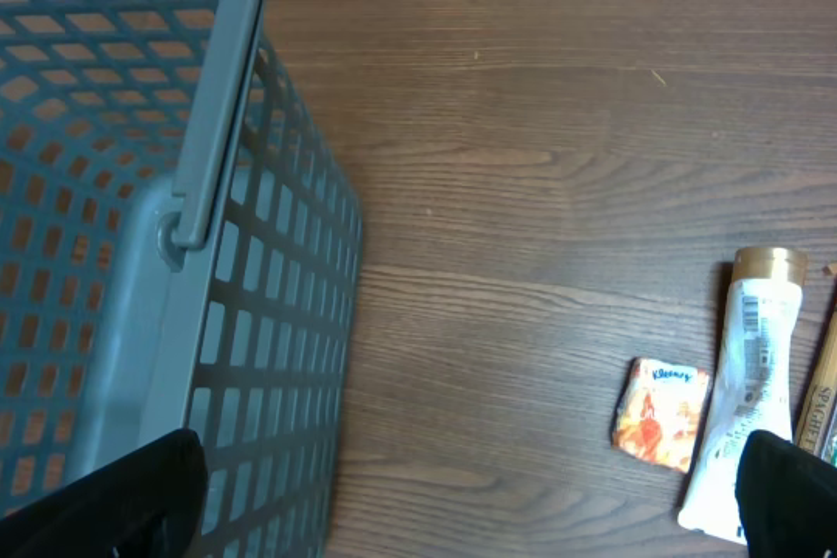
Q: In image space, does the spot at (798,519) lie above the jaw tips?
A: No.
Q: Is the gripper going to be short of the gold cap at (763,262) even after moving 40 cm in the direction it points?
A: no
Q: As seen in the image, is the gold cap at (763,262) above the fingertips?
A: Yes.
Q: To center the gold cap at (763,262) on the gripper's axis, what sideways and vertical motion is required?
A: Move 22 cm to the right and 8 cm down.
